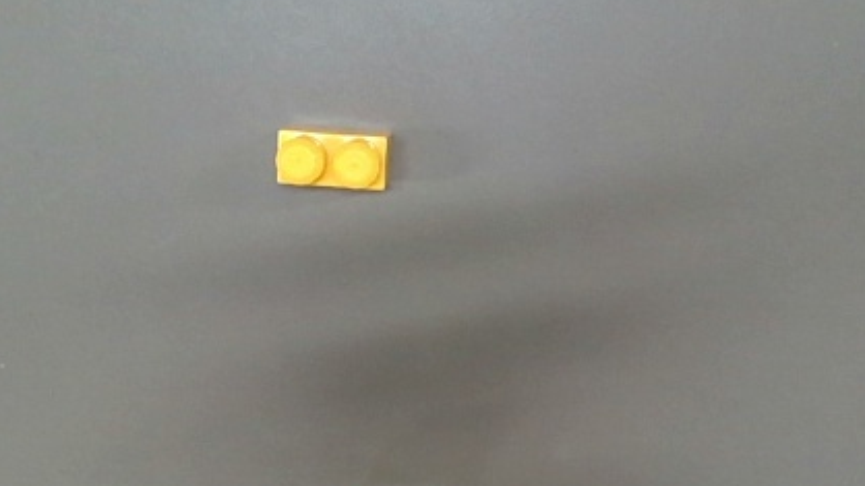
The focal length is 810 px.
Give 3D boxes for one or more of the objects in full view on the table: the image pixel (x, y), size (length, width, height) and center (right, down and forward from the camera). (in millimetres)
1. yellow toy brick: [303, 158]; [63, 31, 43]; [-57, -51, 476] mm

